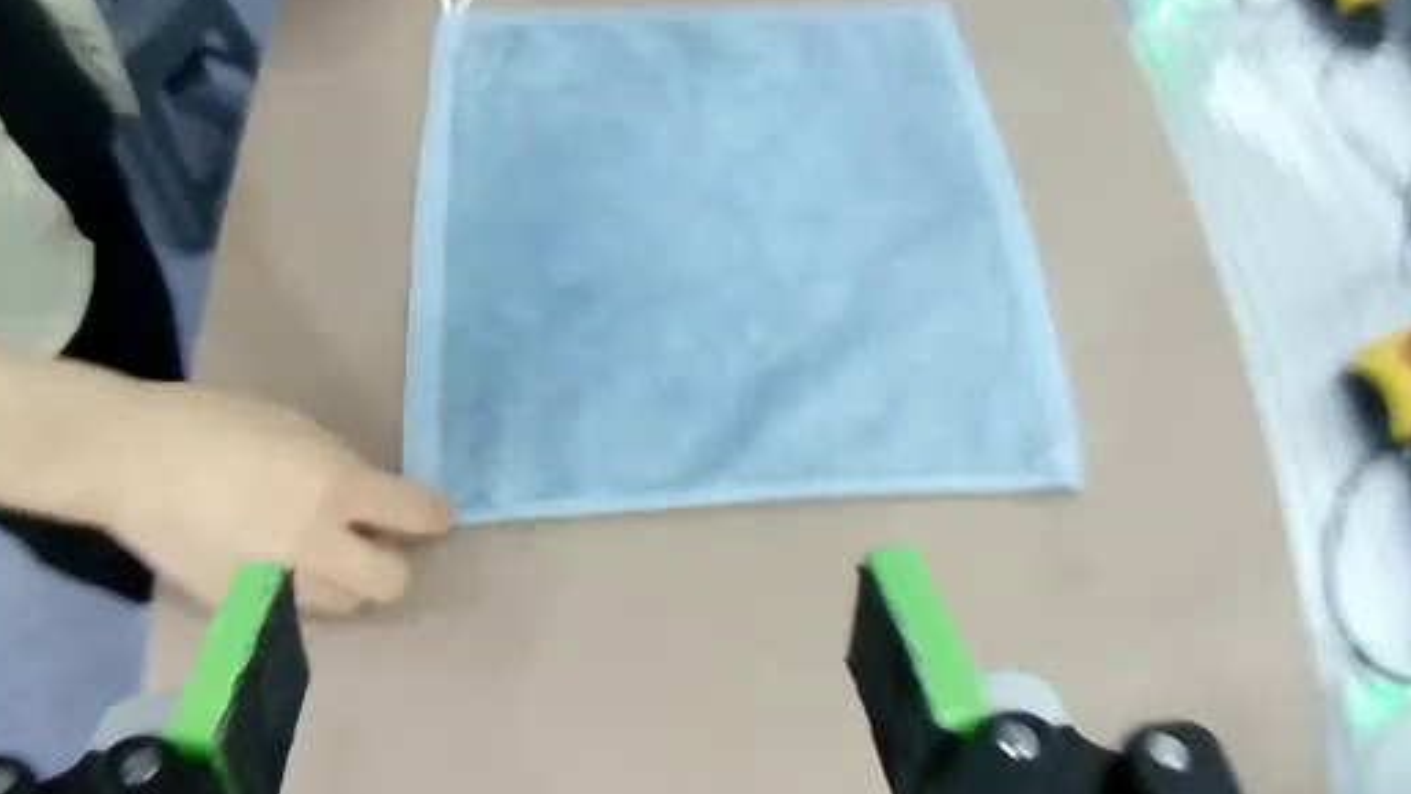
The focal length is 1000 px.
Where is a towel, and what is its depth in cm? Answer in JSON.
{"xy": [728, 259], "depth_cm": 52.9}
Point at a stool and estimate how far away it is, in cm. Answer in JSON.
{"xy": [174, 20], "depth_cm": 131.1}
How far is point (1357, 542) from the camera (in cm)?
55.1
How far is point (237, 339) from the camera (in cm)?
51.9
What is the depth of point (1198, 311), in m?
0.504
